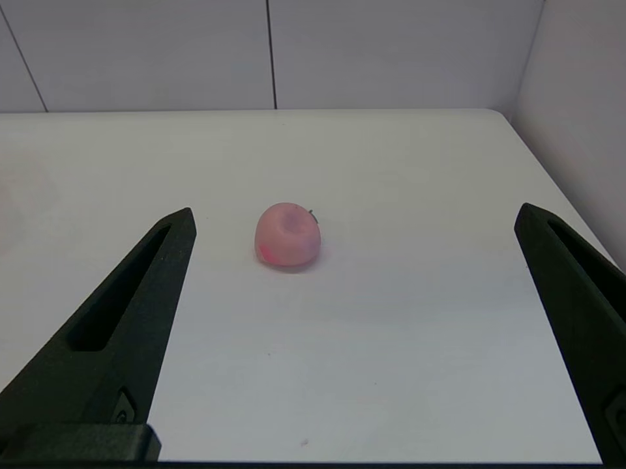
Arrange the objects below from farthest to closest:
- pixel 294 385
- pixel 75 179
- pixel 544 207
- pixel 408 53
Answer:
pixel 408 53
pixel 75 179
pixel 544 207
pixel 294 385

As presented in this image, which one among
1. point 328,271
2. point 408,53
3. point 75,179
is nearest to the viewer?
point 328,271

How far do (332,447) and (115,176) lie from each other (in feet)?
1.426

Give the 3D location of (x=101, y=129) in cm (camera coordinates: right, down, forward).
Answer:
(-32.6, -16.2, 64.9)

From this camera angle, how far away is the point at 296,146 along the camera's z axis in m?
0.576

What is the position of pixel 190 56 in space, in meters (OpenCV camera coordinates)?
(-0.183, -0.265, 0.628)

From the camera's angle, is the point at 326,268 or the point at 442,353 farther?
the point at 326,268

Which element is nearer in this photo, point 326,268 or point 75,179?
point 326,268

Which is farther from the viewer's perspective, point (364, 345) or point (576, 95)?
point (576, 95)

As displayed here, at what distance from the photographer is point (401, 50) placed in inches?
23.88

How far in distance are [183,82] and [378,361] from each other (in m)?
0.539

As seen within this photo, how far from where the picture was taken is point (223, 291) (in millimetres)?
376

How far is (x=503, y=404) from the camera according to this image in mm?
283

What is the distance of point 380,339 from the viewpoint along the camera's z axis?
12.89 inches

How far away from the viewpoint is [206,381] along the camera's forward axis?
30.7 cm

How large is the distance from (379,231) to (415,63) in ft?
1.061

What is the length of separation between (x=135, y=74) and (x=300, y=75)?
0.257m

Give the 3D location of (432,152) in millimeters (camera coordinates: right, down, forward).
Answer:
(156, -108, 551)

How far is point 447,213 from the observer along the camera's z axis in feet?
1.464

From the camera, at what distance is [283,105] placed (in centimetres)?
67.3

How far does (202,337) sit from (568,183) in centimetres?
46.7

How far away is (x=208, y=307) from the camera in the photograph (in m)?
0.362

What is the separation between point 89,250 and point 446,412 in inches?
14.33
